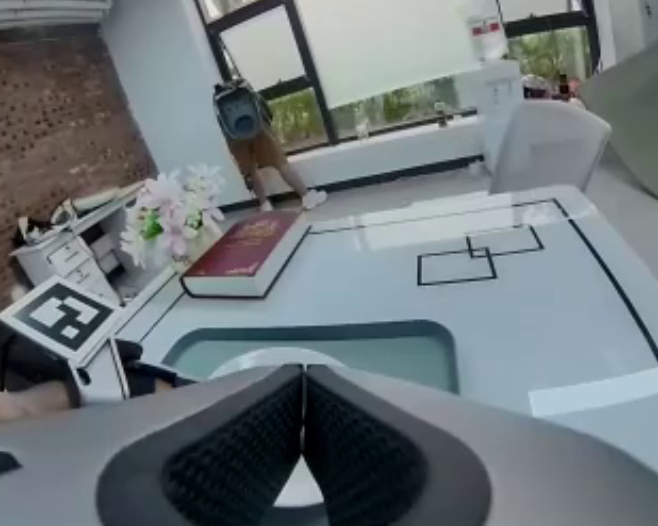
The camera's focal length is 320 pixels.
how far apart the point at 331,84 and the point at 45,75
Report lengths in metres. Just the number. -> 2.773
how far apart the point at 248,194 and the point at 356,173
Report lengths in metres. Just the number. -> 1.232
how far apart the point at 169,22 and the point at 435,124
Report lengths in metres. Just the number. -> 2.795
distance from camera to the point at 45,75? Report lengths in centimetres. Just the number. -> 202.6
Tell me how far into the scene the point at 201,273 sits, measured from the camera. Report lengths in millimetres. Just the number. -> 500
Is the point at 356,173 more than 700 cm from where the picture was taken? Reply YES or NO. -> NO
